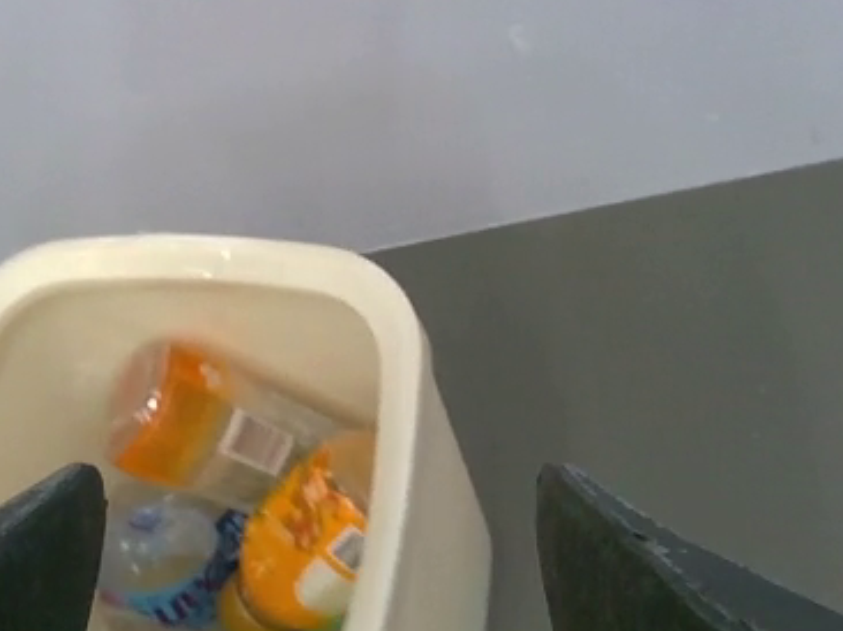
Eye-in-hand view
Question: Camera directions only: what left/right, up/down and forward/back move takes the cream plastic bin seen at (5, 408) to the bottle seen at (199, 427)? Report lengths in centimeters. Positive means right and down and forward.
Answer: 7.9, 1.0, 2.8

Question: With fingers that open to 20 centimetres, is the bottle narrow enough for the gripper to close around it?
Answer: Yes.

